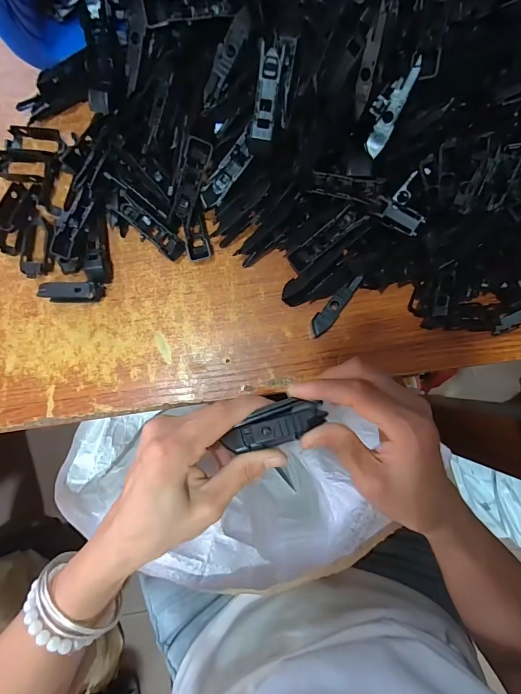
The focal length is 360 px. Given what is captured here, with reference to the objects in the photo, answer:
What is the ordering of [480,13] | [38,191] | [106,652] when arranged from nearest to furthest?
[480,13] → [38,191] → [106,652]

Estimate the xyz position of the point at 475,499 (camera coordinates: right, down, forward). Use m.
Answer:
(0.503, 0.358, 0.851)

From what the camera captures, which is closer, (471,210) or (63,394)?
(471,210)

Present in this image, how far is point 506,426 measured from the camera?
476mm

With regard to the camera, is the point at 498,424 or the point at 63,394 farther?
the point at 498,424

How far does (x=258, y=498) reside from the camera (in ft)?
1.363

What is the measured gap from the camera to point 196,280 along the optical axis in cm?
31.7

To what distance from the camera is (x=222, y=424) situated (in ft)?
0.706

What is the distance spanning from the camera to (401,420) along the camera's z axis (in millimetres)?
203

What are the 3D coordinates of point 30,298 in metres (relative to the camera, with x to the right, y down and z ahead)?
(-0.198, -0.042, 0.313)

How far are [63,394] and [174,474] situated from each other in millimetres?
161

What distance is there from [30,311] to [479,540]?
1.275 feet

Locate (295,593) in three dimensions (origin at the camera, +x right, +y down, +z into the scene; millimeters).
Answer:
(31, 218, 322)

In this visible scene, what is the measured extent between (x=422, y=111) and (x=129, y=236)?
0.832 ft

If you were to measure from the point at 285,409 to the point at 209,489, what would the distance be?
65mm

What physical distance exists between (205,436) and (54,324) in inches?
7.46

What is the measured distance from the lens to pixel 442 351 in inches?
12.39

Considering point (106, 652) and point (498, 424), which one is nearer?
point (498, 424)

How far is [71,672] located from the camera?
0.854ft

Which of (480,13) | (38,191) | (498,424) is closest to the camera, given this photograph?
(480,13)

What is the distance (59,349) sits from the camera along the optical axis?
0.309 meters

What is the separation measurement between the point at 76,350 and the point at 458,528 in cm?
31.5

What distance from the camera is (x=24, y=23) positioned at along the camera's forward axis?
0.943 feet
